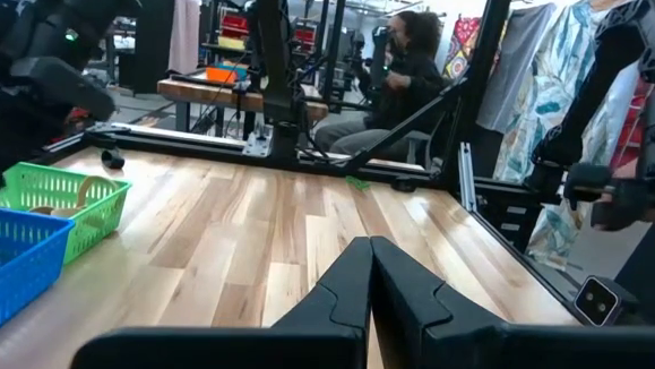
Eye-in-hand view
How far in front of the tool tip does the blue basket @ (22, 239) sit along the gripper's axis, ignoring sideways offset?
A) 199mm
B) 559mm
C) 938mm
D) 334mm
A
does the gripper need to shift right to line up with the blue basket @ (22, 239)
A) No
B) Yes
A
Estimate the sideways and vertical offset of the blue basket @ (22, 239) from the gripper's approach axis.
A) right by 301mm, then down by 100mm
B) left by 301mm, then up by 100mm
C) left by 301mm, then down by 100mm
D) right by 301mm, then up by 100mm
C
